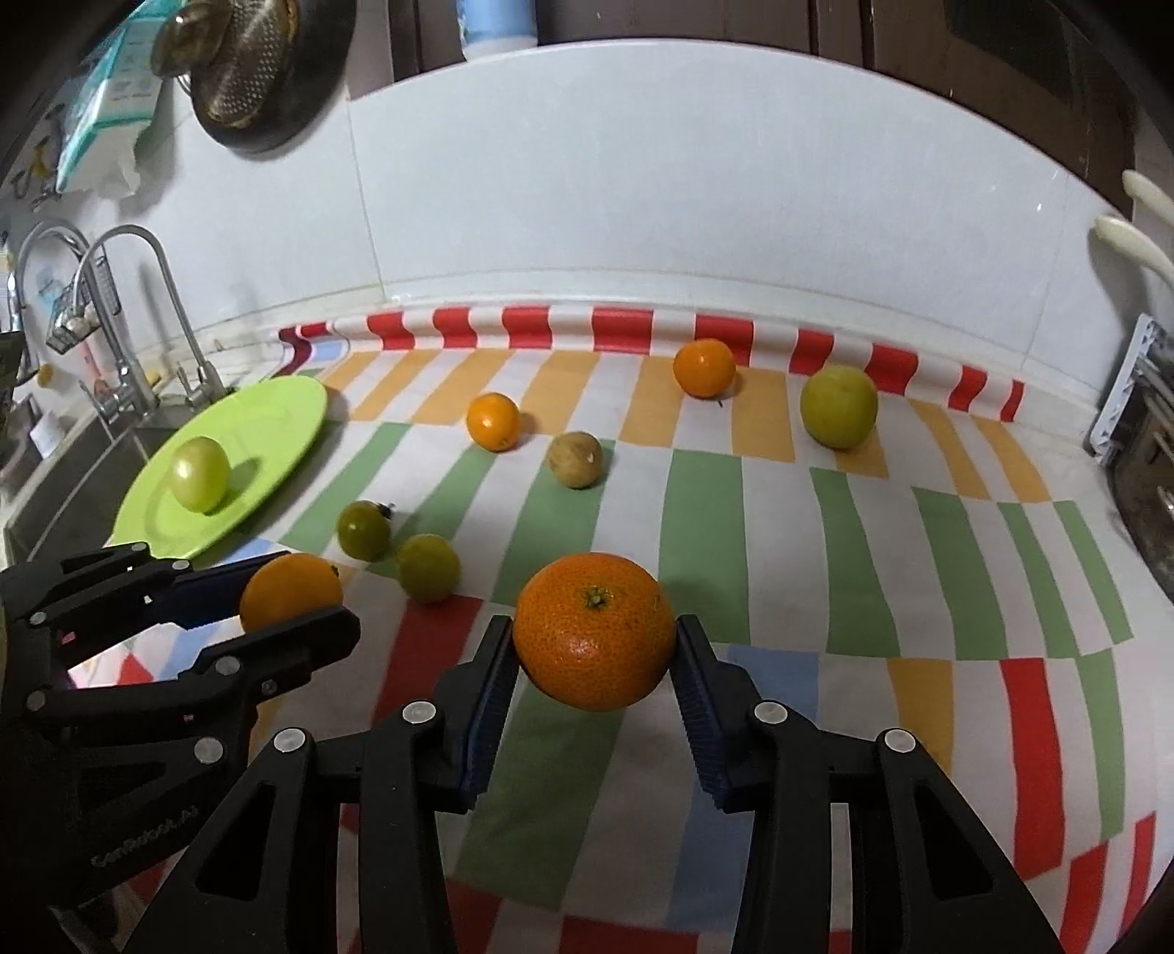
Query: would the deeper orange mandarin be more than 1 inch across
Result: Yes
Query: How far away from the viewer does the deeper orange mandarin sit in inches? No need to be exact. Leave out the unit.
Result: 4
